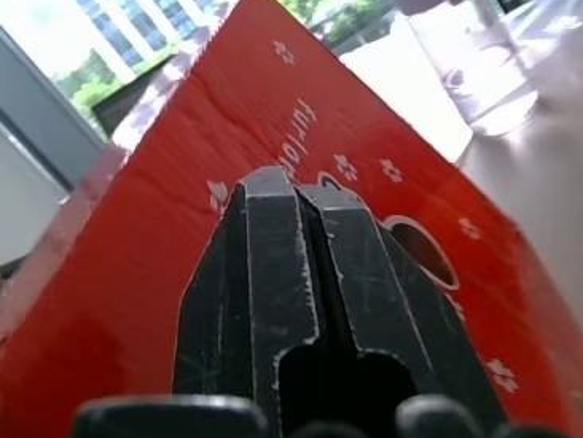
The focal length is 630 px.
(1) Give me the depth of the surface at (397, 308).
Options: 0.03m | 0.30m | 0.15m | 0.07m
Solution: 0.07m
(2) For the log: distance between the surface at (281, 136) and the surface at (397, 308)?
Options: 0.01m | 0.03m | 0.12m | 0.06m
Solution: 0.12m
(3) Is it the case that the surface at (238, 48) is closer to the camera than the surface at (341, 268)?
Options: No | Yes
Solution: No
(4) In this image, is the surface at (281, 136) over 0.12m away from the camera?
Options: No | Yes
Solution: Yes
(5) what is distance of the surface at (289, 82) to the camera
Options: 0.30m | 0.15m | 0.21m
Solution: 0.21m
(6) Is it the surface at (512, 102) or the surface at (199, 50) that's farther from the camera?
Options: the surface at (512, 102) | the surface at (199, 50)
Solution: the surface at (512, 102)
